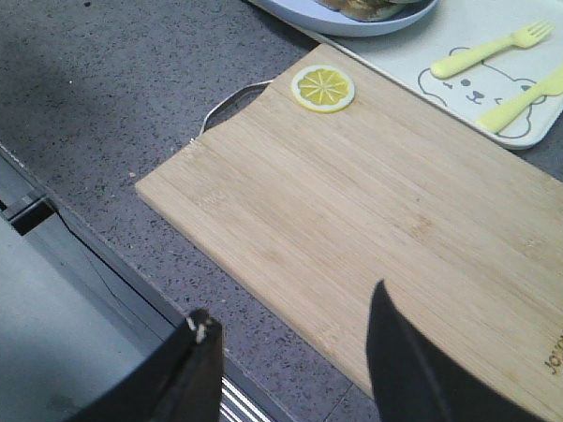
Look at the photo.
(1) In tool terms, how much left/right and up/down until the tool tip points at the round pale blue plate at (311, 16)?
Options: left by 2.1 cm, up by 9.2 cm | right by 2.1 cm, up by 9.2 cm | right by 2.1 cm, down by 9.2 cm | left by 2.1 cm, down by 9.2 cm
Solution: right by 2.1 cm, up by 9.2 cm
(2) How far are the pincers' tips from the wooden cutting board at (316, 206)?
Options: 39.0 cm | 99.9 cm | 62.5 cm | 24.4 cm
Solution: 24.4 cm
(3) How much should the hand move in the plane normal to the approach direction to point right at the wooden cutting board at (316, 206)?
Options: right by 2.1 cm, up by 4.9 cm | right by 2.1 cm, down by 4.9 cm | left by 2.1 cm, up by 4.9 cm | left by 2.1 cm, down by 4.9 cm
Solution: right by 2.1 cm, down by 4.9 cm
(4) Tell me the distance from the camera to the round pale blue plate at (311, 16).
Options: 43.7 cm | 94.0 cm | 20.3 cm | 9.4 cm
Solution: 43.7 cm
